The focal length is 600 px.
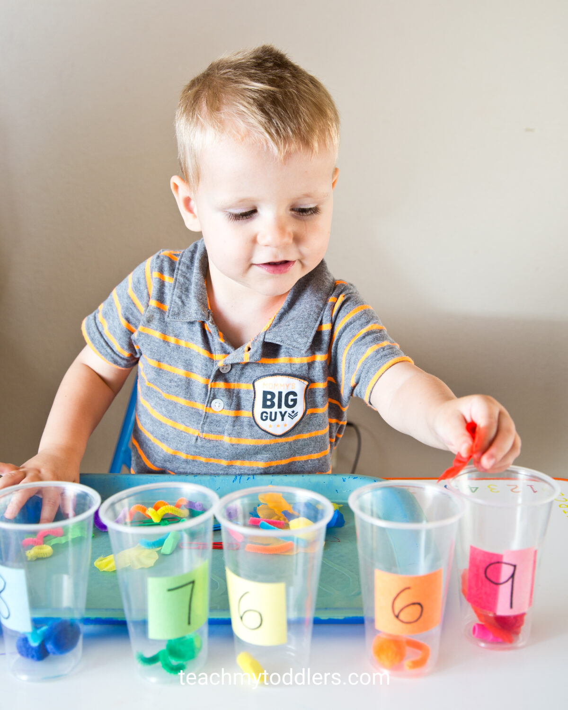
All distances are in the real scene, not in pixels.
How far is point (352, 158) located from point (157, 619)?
3.50 ft

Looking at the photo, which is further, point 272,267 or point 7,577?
point 272,267

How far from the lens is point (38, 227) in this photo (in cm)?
130

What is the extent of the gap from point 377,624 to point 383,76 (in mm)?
1099

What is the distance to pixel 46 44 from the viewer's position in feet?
3.94

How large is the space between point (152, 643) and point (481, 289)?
1.09 meters

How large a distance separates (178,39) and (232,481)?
0.95 meters

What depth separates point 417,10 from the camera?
119 centimetres

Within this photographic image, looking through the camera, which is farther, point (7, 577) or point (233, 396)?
point (233, 396)

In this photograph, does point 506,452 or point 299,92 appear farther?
point 299,92

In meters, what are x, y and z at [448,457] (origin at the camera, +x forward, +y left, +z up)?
(1.48, -0.40, -0.25)

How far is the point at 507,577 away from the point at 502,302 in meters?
0.97

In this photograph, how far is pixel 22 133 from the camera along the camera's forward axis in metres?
1.24

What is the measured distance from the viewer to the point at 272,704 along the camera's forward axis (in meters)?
0.43

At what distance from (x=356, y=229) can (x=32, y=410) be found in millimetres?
842

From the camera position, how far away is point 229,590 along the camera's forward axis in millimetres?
464

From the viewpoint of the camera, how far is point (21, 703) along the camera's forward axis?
0.43 metres

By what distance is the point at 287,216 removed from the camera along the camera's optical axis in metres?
0.68

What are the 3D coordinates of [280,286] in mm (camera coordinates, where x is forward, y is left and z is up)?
(756, 4, 86)

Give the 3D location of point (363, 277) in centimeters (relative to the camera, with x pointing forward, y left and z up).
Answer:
(135, -18, 17)

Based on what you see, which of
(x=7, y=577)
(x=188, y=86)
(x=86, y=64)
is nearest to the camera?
(x=7, y=577)

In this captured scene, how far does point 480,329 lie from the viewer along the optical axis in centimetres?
136

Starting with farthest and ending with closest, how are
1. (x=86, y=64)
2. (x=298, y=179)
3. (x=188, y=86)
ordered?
(x=86, y=64) > (x=188, y=86) > (x=298, y=179)
